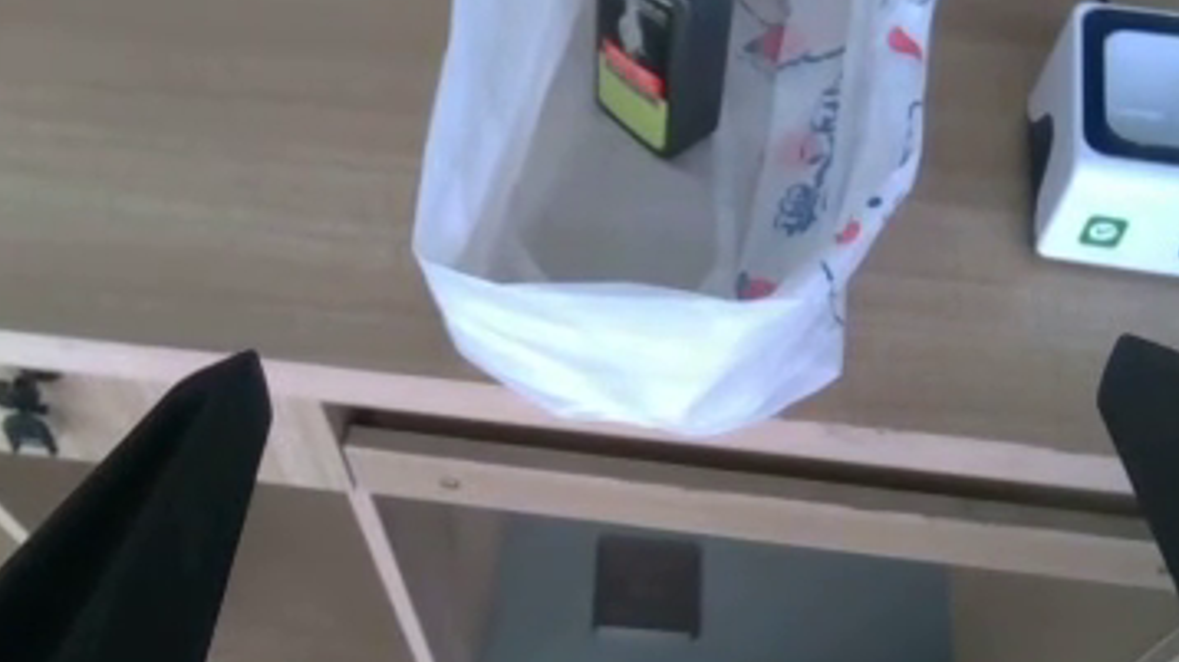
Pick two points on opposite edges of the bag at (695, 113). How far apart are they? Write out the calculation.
Actual size ≈ 18.4 cm
Edge pixels: (440, 79), (920, 144)
Size in pixels = √((920 - 440)² + (144 - 79)²) = 484 px
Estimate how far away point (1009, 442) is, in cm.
43.6
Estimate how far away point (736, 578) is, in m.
1.144
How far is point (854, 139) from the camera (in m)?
0.454
